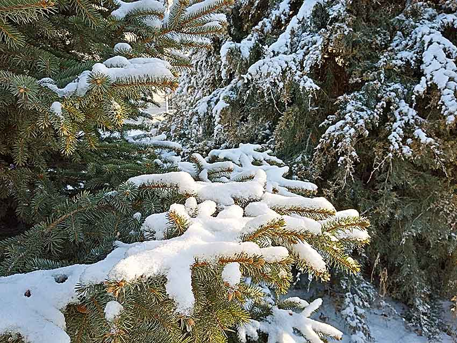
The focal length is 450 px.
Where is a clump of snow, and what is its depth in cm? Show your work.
Pixel: (115, 73)
Opposite edges: (43, 85), (169, 63)
Apparent size = sqrt((169 - 43)**2 + (85 - 63)**2) = 128 px
Actual size ~ 38.0 cm
Distance = focal length * actual size / apparent size = 450 * 38.0 / 128 = 133.6 cm
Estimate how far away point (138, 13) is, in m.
1.687
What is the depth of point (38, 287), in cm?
108.6
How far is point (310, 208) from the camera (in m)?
1.365
